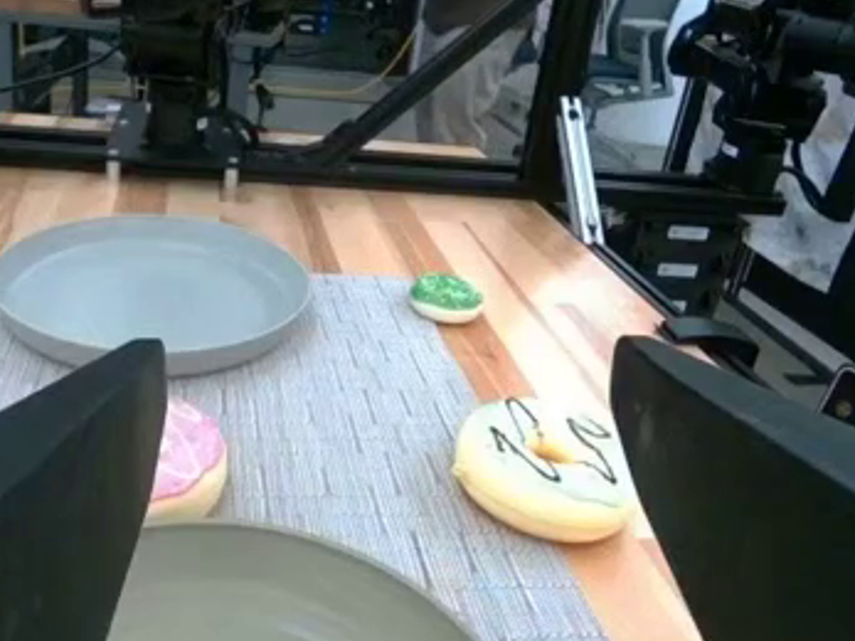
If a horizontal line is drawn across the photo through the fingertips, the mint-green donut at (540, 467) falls below it.
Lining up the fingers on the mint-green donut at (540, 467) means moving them 8.3 centimetres to the right and 15.5 centimetres down.
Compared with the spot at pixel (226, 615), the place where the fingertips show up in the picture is higher.
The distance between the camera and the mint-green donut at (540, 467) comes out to 34.7 centimetres.
